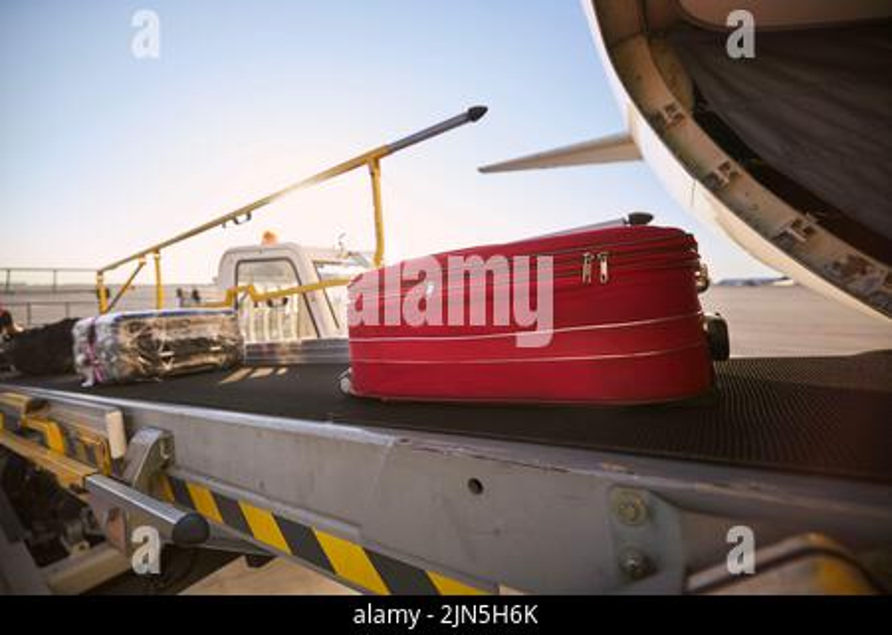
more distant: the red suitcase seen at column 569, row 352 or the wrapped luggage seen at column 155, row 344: the wrapped luggage
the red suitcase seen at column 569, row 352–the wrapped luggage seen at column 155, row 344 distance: 57.1 inches
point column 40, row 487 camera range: 79.7 inches
